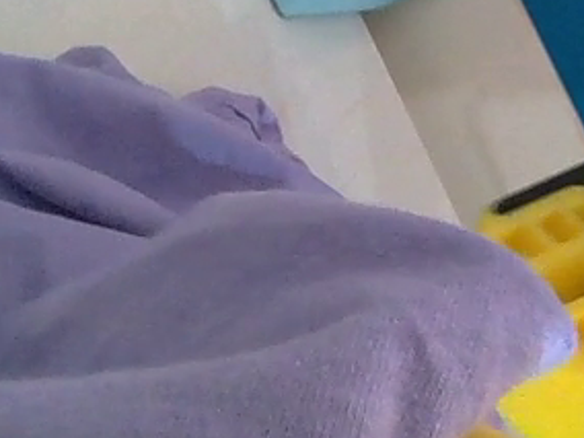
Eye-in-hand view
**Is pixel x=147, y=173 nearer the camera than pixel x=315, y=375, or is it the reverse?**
Pixel x=315, y=375

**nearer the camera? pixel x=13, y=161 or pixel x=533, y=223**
Pixel x=533, y=223

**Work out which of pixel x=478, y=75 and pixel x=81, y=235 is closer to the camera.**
Pixel x=81, y=235

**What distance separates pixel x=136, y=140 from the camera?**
~34.1 cm

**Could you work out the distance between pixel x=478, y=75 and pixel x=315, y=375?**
~70.4 cm

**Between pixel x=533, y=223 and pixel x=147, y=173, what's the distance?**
~18.4 cm

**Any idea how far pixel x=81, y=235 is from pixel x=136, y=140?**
~8.0 cm

